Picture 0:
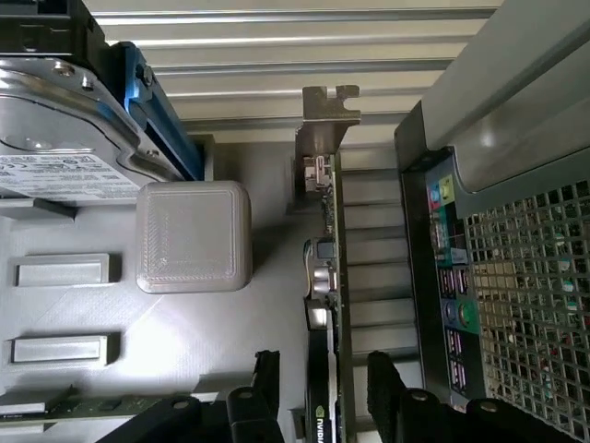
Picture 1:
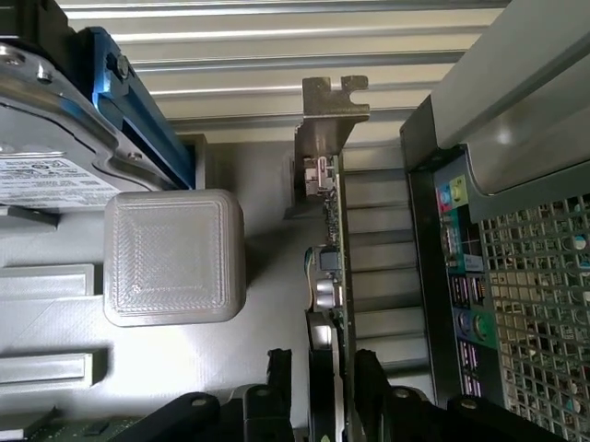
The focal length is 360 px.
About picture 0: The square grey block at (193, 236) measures 0.029m across.
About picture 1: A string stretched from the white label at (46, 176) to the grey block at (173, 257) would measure 0.095m.
